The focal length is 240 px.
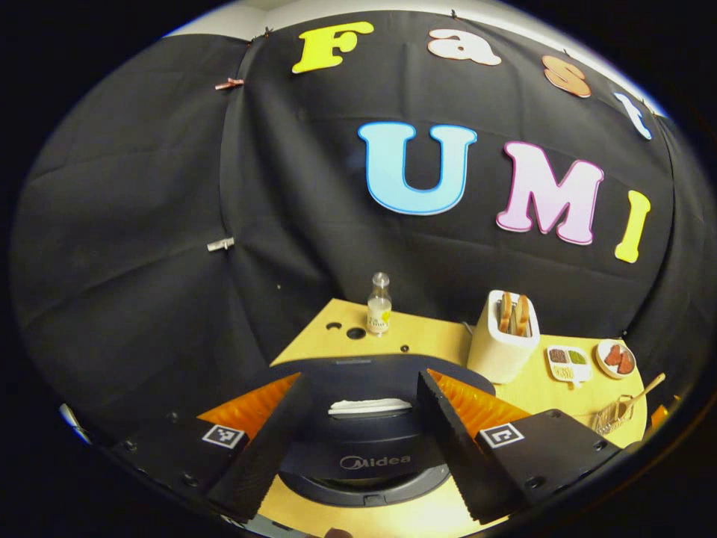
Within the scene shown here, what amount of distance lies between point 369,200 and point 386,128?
0.866ft

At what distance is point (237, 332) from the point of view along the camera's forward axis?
89.7 centimetres

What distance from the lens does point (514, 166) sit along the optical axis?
504mm

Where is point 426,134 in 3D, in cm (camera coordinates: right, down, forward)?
(19.0, -44.1, 56.6)

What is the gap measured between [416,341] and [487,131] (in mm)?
706

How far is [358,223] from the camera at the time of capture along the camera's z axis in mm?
729

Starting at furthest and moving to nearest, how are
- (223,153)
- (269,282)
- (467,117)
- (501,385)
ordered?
(269,282)
(223,153)
(467,117)
(501,385)

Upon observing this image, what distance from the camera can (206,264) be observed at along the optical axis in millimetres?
733

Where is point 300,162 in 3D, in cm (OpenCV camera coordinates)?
(-19.2, -39.6, 69.8)

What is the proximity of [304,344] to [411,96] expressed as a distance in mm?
875

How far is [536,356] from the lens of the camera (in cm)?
49.1

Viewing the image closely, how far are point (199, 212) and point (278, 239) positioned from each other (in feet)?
1.047

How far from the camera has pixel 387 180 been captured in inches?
25.76

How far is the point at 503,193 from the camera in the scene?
0.549 meters

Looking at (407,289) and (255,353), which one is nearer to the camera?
(407,289)

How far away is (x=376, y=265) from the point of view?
0.754 meters

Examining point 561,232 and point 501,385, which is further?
point 561,232
